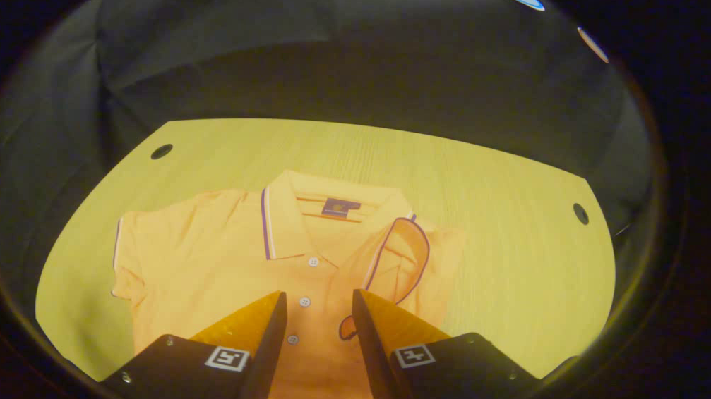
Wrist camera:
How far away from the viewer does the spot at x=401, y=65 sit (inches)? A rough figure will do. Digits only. 11
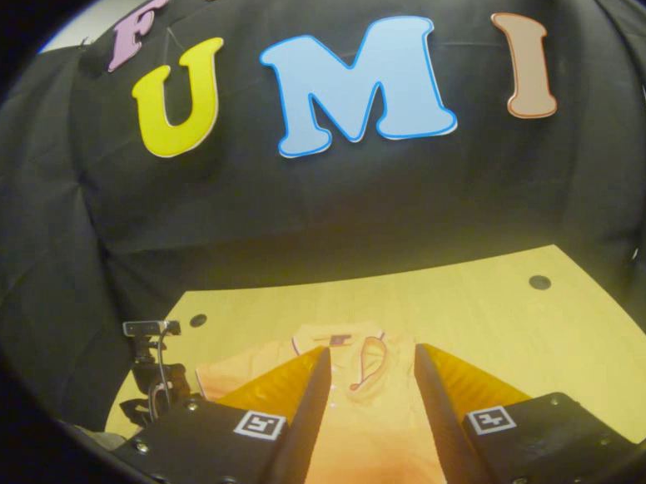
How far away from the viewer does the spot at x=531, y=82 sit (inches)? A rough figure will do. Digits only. 13
